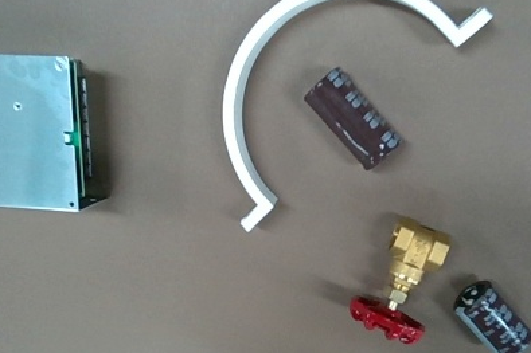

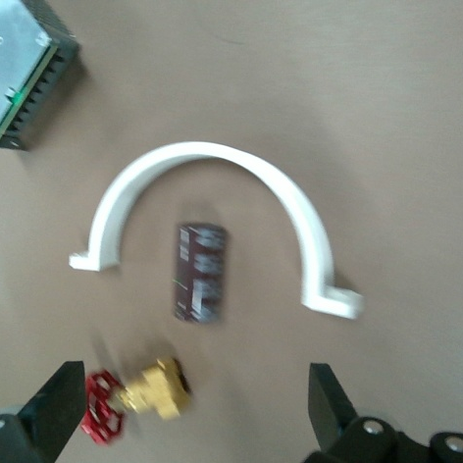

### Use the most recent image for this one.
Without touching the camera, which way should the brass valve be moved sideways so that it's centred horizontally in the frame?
right

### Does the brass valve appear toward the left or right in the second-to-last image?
right

